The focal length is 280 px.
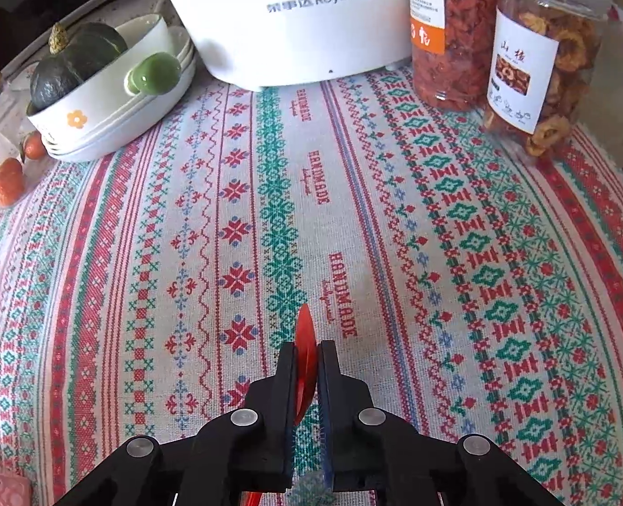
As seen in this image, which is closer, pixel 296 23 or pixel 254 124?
pixel 296 23

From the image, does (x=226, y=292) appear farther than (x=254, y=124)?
No

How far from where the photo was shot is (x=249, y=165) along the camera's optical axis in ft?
0.66

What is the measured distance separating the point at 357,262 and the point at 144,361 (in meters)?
0.12

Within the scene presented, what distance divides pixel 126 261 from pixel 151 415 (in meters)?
0.10

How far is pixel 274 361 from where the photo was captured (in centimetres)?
13.8

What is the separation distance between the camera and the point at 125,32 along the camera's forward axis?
0.741 ft

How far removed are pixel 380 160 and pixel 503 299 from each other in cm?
10.1

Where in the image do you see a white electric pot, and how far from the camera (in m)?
[288,15], 0.170 m

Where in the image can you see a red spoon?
(305, 323)

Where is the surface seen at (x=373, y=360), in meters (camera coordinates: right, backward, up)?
(0.026, -0.130, -0.044)

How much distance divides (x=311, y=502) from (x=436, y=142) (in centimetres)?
19.6

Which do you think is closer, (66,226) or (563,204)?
(563,204)

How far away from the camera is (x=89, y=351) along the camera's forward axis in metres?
0.16

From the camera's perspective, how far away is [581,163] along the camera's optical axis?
6.16 inches

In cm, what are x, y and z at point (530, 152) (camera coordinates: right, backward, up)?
(12.8, -15.9, 5.9)

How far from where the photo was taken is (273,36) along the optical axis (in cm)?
18.5

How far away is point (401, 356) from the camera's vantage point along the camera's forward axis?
129 mm

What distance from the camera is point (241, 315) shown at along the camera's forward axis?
0.498 feet

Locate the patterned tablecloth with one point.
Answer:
[397,237]
